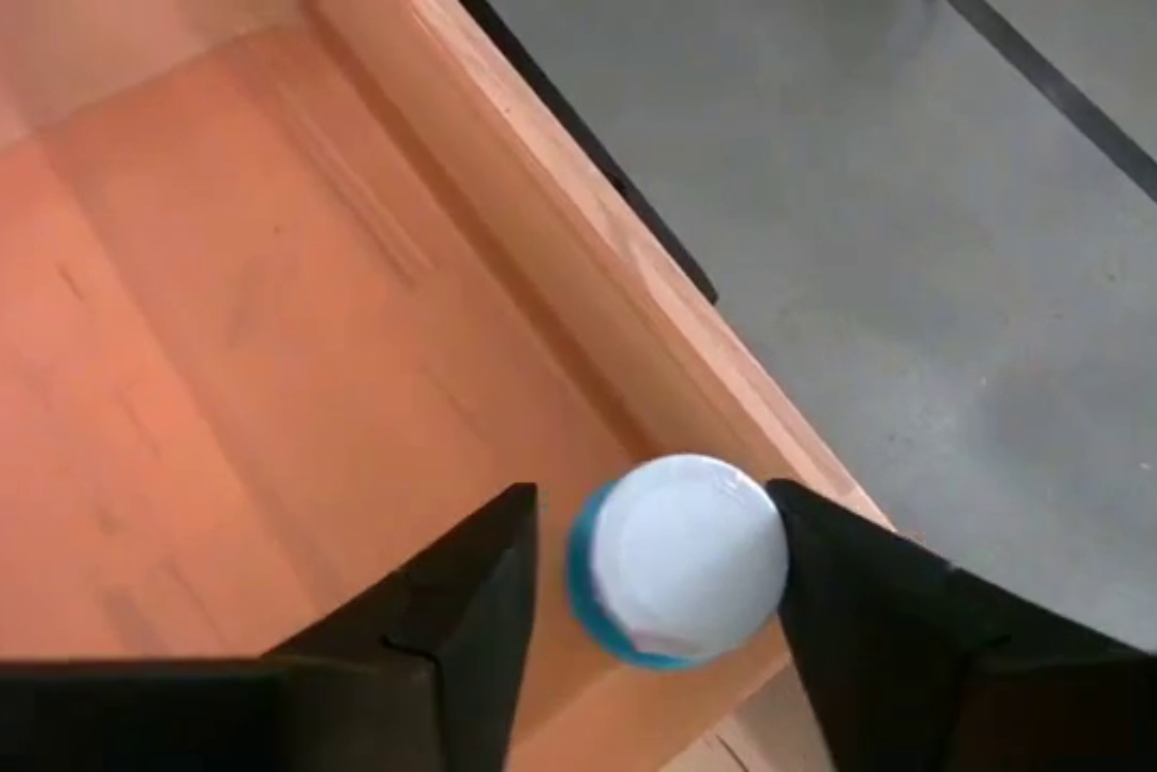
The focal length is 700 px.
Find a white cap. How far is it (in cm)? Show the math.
Location: (690, 539)
Edge pixels: (673, 656), (706, 457)
Span in the image = √((706 − 673)² + (656 − 457)²) = 202 px
Actual span ≈ 2.6 cm
Distance from the camera = focal length × actual span / span in the image = 700 × 2.6 / 202 = 9.0 cm
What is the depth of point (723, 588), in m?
0.09
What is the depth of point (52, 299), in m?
0.20
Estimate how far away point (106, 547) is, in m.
0.18
